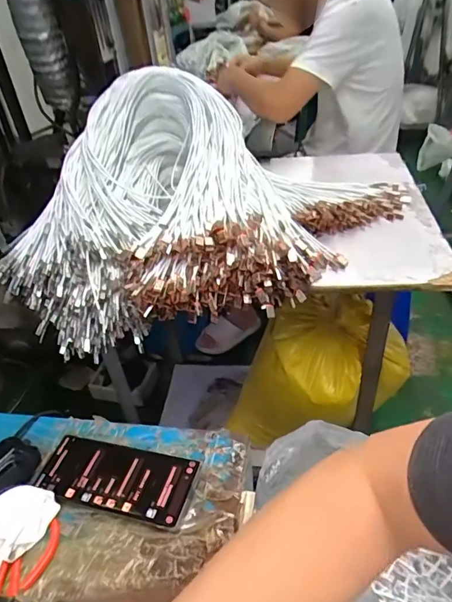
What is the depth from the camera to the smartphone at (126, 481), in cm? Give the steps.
Edge pixels: (47, 460), (187, 497)
Real size across the line of sight ≈ 14.7 cm
Size in the image = √((187 − 47)² + (497 − 460)²) = 145 px
Focal length ≈ 450 px
Depth = focal length × real size ÷ size in the image = 450 × 14.7 ÷ 145 = 45.6 cm
